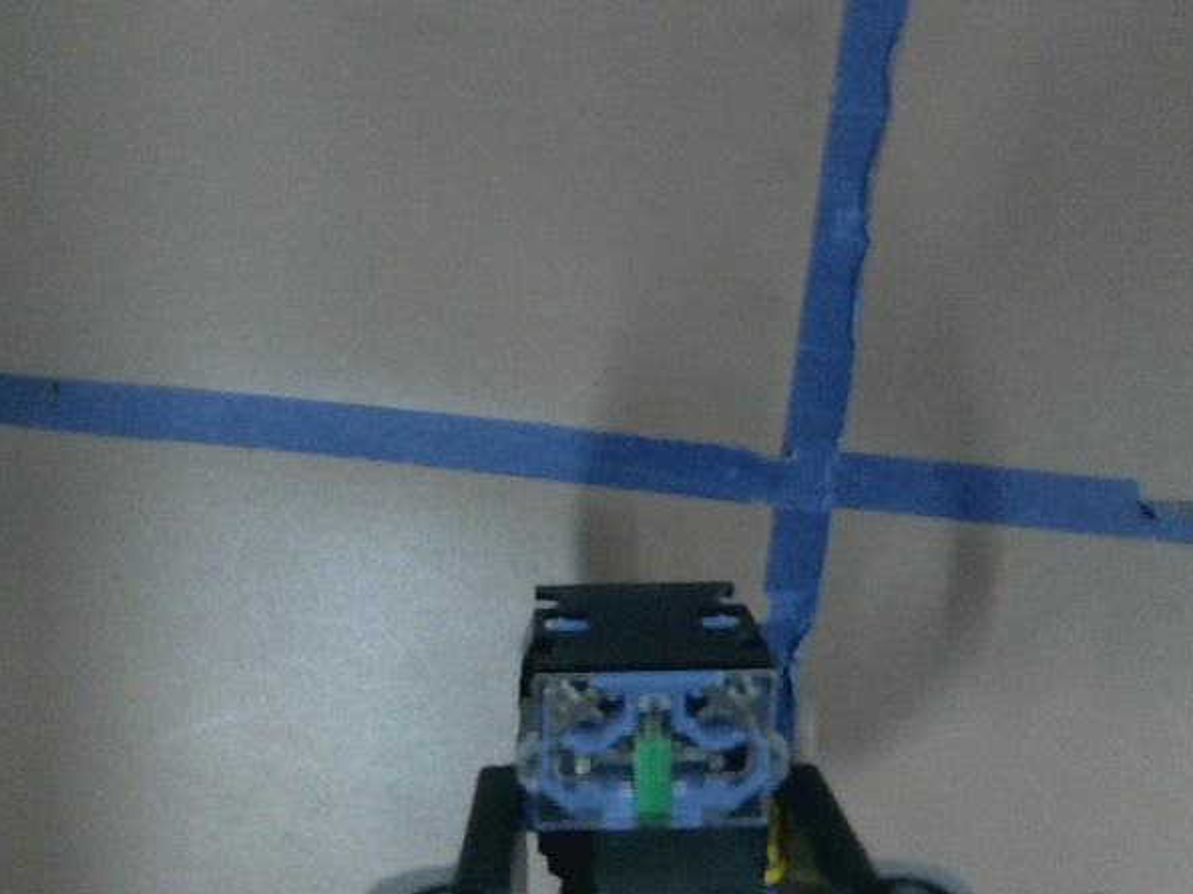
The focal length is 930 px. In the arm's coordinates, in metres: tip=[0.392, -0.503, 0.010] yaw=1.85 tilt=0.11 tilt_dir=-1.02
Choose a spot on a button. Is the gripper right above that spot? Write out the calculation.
Button: pixel (649, 748)
Going straight down, the gripper lands at: (647, 821)
Error right in the image ≈ 0.002 m
Error up in the image ≈ 0.023 m
Image right, in the arm's axes = (cos(yaw), sin(yaw)) = (cos(1.85), sin(1.85)) = (-0.276, 0.961)
Image up, in the arm's axes = (-sin(yaw), cos(yaw)) = (-0.961, -0.276)
Move = error right · image right + error up · image up = 0.002 · (-0.276, 0.961) + 0.023 · (-0.961, -0.276) = (-0.023, -0.004) m
Goal = tip + move = (0.392, -0.503) + (-0.023, -0.004) = (0.369, -0.507) m
Length of the move = √((-0.023)² + (-0.004)²) = 0.023 m
Lined up (within 0.02 m)? 0.023 ≥ 0.02, so no
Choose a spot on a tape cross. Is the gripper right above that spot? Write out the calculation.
Tape cross: pixel (810, 483)
Going straight down, the gripper lands at: (647, 821)
Error right in the image ≈ 0.029 m
Error up in the image ≈ 0.057 m
Image right, in the arm's axes = (cos(yaw), sin(yaw)) = (cos(1.85), sin(1.85)) = (-0.276, 0.961)
Image up, in the arm's axes = (-sin(yaw), cos(yaw)) = (-0.961, -0.276)
Move = error right · image right + error up · image up = 0.029 · (-0.276, 0.961) + 0.057 · (-0.961, -0.276) = (-0.063, 0.012) m
Goal = tip + move = (0.392, -0.503) + (-0.063, 0.012) = (0.329, -0.491) m
Length of the move = √((-0.063)² + 0.012²) = 0.064 m
Lined up (within 0.02 m)? 0.064 ≥ 0.02, so no
